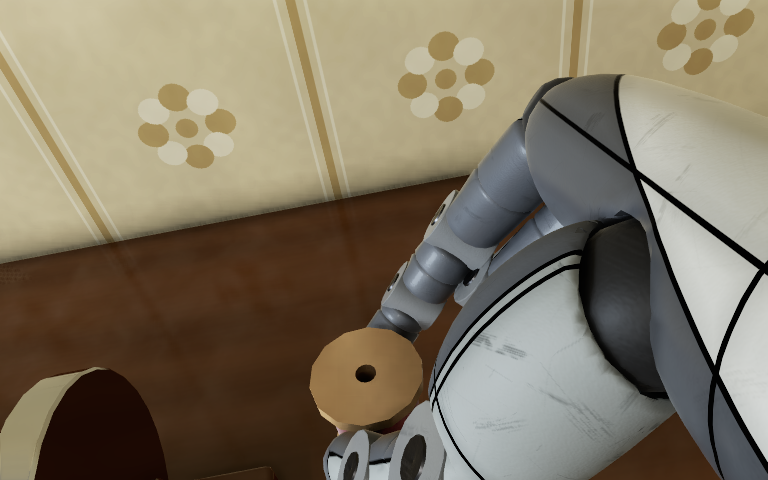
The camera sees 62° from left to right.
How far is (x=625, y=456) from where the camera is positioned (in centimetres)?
46.3

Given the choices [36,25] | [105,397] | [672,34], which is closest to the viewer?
[105,397]

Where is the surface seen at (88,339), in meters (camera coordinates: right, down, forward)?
(-0.283, 0.095, 0.615)

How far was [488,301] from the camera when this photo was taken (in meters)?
0.095

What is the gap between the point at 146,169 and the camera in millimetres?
660

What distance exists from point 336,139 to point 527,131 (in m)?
0.550

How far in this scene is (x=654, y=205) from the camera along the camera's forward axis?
0.082 m

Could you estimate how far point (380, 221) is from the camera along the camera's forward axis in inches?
26.67

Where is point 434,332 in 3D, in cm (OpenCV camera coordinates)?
(4.4, 8.1, 56.5)

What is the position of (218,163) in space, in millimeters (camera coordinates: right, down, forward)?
(-172, -79, 667)

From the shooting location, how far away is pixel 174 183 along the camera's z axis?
2.220 feet

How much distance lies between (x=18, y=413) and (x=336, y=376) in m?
0.136

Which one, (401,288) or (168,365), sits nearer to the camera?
(401,288)

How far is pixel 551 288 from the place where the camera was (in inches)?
3.40

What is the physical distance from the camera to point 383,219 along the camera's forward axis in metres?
0.679

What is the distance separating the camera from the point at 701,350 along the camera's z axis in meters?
0.067

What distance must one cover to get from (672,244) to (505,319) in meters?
0.025

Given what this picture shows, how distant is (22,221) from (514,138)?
0.682 meters

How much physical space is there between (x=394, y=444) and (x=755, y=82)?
0.710 meters

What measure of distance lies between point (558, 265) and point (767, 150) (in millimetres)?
28

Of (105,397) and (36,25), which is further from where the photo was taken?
(36,25)

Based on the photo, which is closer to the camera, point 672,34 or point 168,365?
point 168,365

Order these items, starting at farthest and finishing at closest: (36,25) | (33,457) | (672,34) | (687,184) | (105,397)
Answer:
1. (672,34)
2. (36,25)
3. (105,397)
4. (33,457)
5. (687,184)
